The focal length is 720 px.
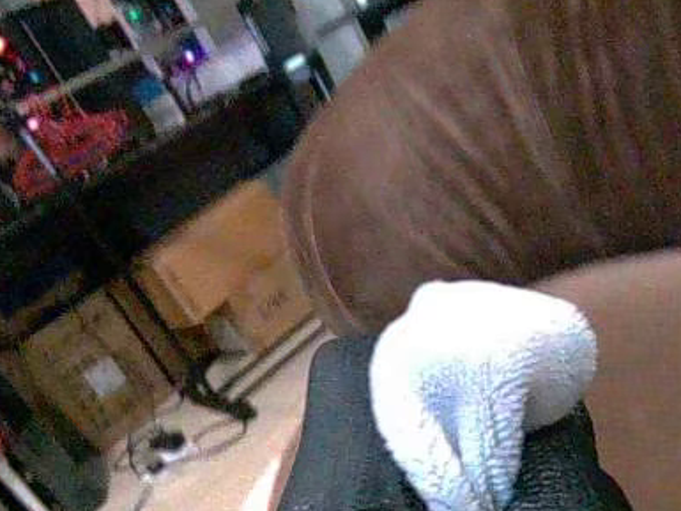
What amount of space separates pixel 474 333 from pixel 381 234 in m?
0.690

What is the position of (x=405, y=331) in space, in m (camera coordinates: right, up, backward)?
(0.007, -0.008, -0.075)

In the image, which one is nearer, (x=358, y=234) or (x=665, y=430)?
(x=665, y=430)

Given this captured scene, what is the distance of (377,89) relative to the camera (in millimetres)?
770

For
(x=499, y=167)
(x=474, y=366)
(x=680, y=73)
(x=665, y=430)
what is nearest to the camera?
(x=474, y=366)

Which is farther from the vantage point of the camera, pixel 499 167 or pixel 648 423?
pixel 499 167

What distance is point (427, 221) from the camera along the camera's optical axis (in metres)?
0.754

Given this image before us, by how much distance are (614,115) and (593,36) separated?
7.3cm

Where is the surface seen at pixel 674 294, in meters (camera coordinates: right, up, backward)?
(0.263, -0.030, -0.553)

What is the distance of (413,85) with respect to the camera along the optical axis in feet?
2.494

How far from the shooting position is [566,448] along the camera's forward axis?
6.5 centimetres

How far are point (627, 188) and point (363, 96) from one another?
284mm

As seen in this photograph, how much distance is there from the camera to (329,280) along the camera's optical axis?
2.508 feet

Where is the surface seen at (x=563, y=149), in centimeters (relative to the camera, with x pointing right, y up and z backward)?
(21.7, 10.3, -70.1)

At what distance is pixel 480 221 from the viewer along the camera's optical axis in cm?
75.1

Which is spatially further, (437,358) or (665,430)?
(665,430)

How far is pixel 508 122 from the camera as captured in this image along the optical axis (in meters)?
0.726

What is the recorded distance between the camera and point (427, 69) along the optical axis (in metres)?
0.758

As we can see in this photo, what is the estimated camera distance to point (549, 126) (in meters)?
0.704

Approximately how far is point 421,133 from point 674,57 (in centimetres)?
25.1

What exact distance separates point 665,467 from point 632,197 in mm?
343

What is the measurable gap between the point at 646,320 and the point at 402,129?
33.2 centimetres

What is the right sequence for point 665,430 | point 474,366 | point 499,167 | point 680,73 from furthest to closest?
point 499,167 > point 680,73 > point 665,430 > point 474,366
